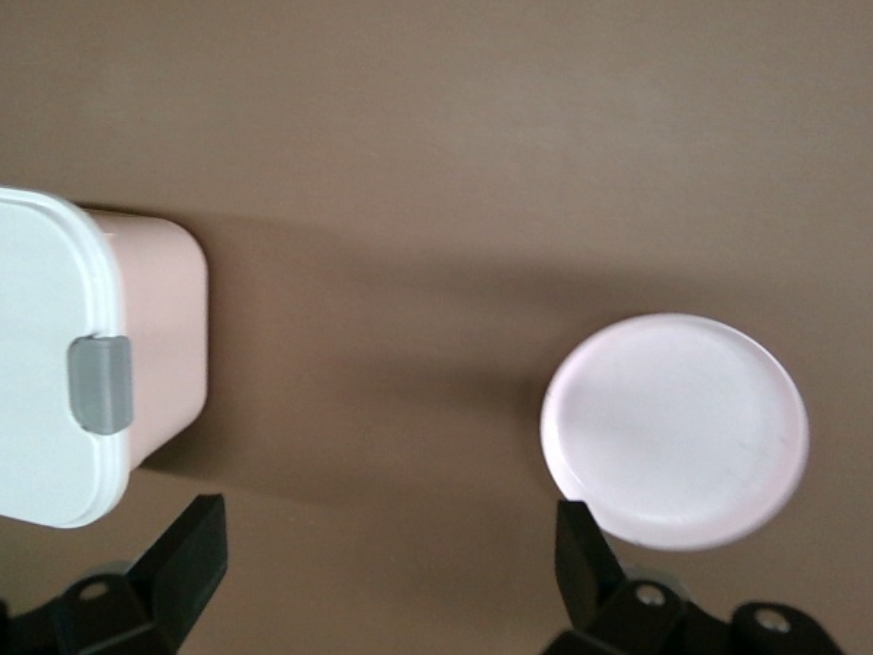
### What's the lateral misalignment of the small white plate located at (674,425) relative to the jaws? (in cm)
The sideways correction needed to align the end effector with the small white plate located at (674,425) is 19.8 cm right.

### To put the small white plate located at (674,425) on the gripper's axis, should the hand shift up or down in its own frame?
In the gripper's frame, pointing straight at the small white plate located at (674,425) requires the gripper to move down.

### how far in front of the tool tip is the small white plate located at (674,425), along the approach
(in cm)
The forward distance from the fingertips along the tool axis to the small white plate located at (674,425) is 26.1 cm.

